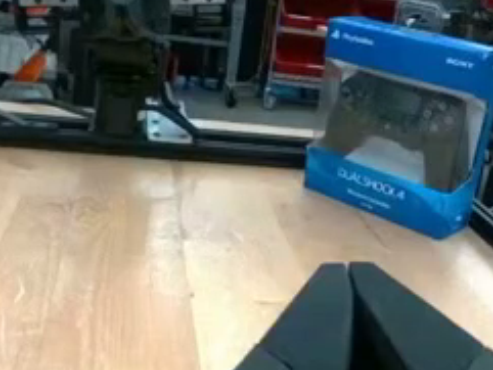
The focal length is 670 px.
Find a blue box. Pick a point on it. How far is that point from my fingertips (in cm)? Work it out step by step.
Where the fingertips would meet: at (345, 286), depth ≈ 10.9 cm
Blue box: at (414, 80), depth ≈ 60.1 cm
Ahead = object depth - fingertip depth = 60.1 - 10.9 = 49.2 cm
Right of the fingertips ≈ 11.0 cm
Down from the fingertips ≈ -10.2 cm
Total distance = √(ahead² + right² + down²) = √(49.2² + 11.0² + (-10.2)²) = 51.4 cm
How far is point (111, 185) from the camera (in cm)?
62.9
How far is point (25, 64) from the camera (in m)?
2.36
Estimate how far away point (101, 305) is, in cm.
43.3
